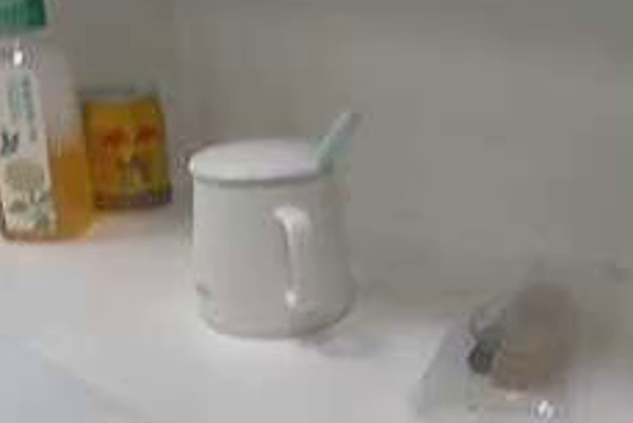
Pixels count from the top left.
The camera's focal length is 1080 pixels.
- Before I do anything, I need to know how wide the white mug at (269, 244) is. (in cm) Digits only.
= 7.9
